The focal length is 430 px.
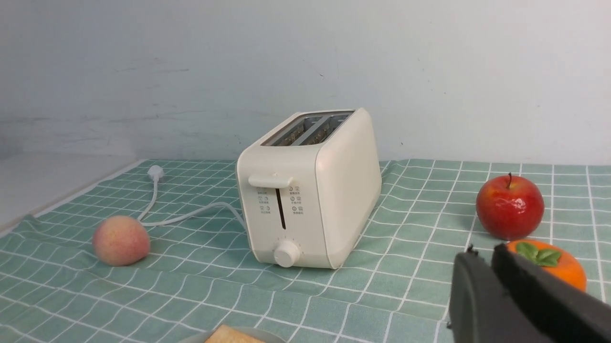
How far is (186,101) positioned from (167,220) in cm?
36.9

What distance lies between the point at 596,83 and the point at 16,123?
160.5 cm

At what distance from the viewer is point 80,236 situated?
81.2cm

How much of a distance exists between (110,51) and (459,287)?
118.5 centimetres

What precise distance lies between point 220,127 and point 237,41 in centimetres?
21.9

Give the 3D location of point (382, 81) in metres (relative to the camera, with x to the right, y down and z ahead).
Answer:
(0.127, -0.183, 0.810)

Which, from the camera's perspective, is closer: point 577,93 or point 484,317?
point 484,317

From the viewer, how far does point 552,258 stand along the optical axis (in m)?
0.420

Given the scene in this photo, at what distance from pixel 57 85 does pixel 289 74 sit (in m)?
0.771

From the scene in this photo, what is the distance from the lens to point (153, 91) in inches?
42.73

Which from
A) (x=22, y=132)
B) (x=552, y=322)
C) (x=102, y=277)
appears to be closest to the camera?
(x=552, y=322)

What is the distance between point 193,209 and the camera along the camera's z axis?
2.711ft

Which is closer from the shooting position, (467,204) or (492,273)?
(492,273)

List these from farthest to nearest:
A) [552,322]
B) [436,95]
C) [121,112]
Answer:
1. [121,112]
2. [436,95]
3. [552,322]

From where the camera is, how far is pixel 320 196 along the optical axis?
0.491 meters

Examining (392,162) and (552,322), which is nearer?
(552,322)

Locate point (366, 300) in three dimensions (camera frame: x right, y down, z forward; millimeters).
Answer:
(60, 140, 497)

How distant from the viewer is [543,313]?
3.37 inches

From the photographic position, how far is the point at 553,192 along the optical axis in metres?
0.650

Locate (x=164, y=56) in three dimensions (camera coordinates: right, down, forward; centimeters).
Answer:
(-35.1, -28.9, 102.0)

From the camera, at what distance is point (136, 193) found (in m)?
0.975

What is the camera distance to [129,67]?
3.565ft

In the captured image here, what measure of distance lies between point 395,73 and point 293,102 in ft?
0.756
